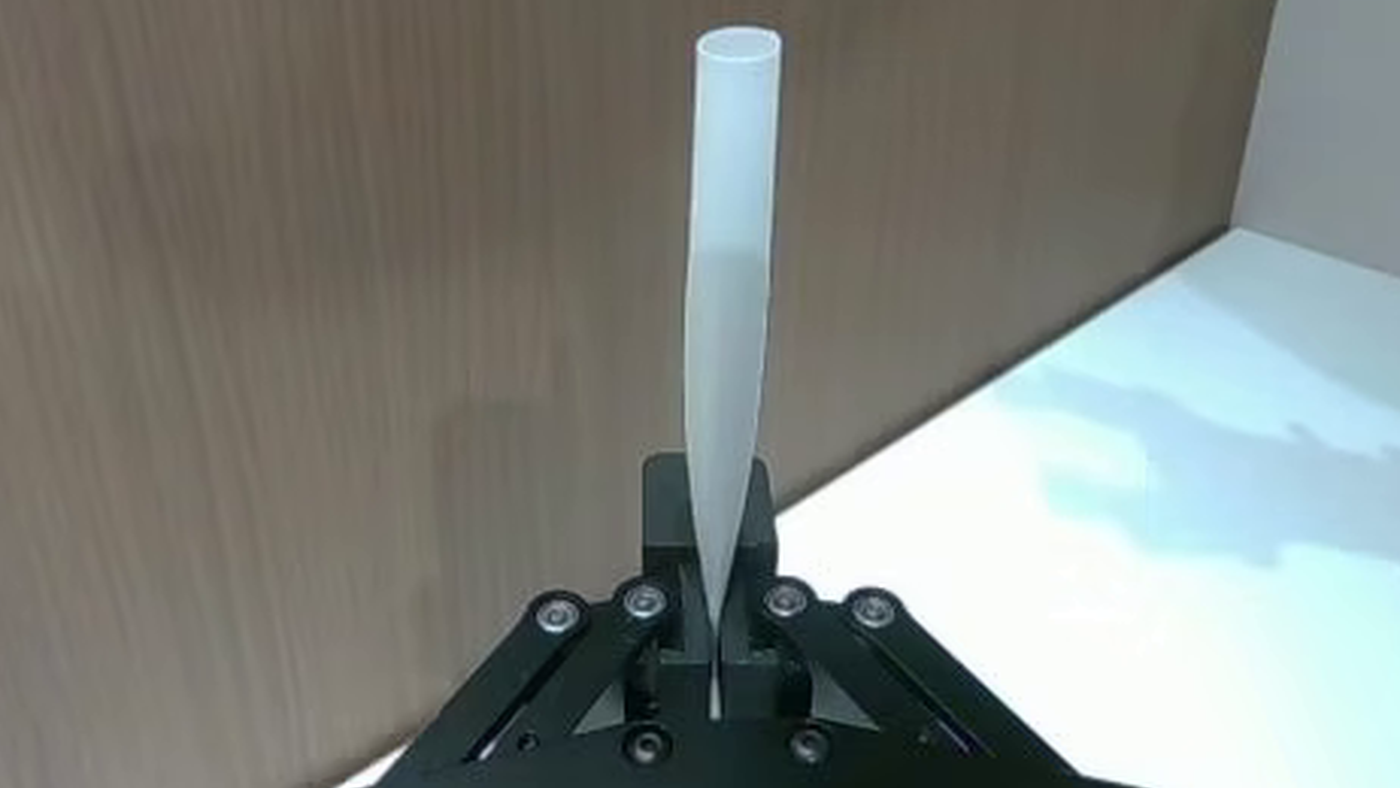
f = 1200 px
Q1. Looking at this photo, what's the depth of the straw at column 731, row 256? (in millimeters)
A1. 141 mm

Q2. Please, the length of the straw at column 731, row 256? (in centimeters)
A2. 7.3 cm

